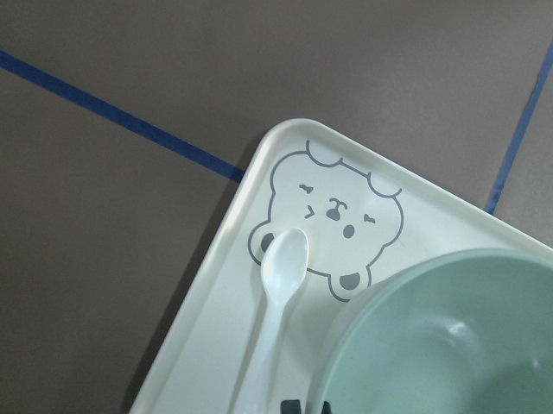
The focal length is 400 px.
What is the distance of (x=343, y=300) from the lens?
303mm

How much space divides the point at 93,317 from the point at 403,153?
25.5cm

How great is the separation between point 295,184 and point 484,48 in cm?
20.1

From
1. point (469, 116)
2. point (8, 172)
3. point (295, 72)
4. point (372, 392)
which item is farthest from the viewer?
point (469, 116)

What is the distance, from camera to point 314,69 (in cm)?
30.1

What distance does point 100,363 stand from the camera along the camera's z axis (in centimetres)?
26.7

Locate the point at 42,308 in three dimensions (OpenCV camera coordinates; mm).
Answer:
(-152, 64, 260)

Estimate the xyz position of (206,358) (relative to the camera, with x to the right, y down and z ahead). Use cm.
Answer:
(-4.9, 10.4, 28.0)

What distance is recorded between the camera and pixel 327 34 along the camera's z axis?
30.3 centimetres

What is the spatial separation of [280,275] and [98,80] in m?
0.180

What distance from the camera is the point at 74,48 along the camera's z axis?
26.4 cm

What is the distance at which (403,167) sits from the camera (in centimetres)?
31.7

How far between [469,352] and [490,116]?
0.701ft

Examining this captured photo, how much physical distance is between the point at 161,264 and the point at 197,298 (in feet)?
0.113

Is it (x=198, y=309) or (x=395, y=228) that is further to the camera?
(x=395, y=228)

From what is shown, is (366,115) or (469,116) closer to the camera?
(366,115)

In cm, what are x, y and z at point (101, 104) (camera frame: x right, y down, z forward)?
(-11.7, -7.0, 26.8)

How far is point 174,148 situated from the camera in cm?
27.8

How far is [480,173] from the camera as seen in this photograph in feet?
1.095

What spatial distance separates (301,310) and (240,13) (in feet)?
0.721

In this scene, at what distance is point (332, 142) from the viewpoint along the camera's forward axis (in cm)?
29.9

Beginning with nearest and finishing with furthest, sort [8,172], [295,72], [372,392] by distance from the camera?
[372,392] < [8,172] < [295,72]

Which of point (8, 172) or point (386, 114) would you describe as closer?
point (8, 172)
